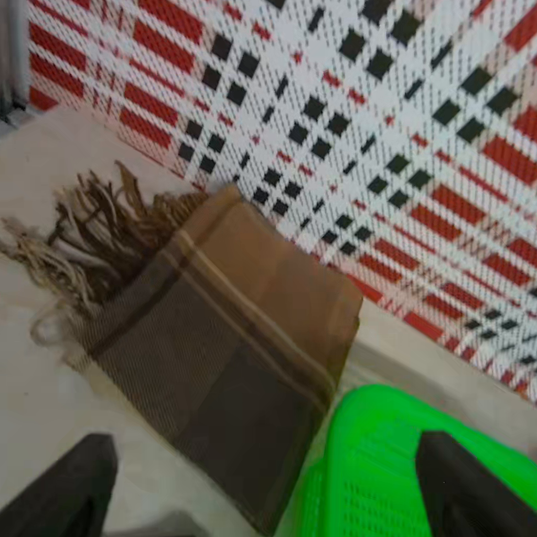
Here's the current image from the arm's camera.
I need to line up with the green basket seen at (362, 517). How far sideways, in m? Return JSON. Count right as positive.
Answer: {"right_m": 0.092}
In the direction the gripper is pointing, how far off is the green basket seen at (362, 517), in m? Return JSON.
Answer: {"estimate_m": 0.124}
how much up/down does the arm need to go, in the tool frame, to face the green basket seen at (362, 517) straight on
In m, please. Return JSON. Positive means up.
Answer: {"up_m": -0.267}
